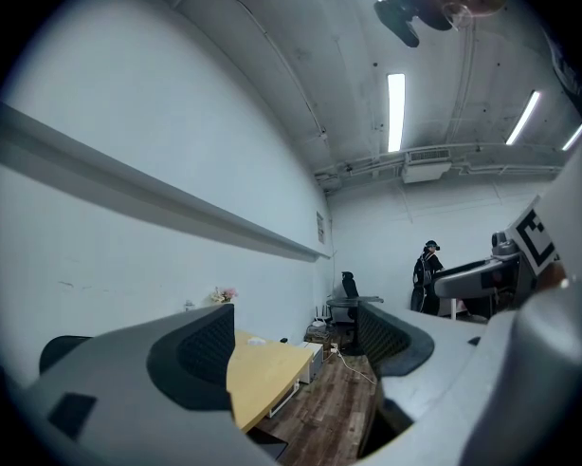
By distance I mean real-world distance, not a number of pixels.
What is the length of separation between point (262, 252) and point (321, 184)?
2.521m

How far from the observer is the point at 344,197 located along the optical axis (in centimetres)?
336.7

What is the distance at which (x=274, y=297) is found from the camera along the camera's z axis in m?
1.349

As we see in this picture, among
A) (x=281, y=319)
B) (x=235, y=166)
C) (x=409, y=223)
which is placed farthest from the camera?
(x=409, y=223)

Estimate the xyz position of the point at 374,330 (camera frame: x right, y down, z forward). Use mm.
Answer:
(46, 54, 63)

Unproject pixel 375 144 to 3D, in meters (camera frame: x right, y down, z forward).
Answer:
(1.555, -1.640, 2.156)

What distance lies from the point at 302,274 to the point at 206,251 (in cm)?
148.7

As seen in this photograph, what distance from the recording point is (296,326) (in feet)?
5.255

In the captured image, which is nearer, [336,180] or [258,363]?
[258,363]

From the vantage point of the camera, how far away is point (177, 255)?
2.155ft

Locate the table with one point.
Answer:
(264, 374)

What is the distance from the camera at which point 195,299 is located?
2.269 feet

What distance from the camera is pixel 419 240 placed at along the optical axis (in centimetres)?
232.3

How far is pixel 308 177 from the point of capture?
2.473 meters

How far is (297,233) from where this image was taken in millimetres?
1667

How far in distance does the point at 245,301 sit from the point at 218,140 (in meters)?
1.169

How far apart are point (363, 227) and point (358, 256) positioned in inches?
26.33

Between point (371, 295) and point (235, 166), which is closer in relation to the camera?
point (235, 166)
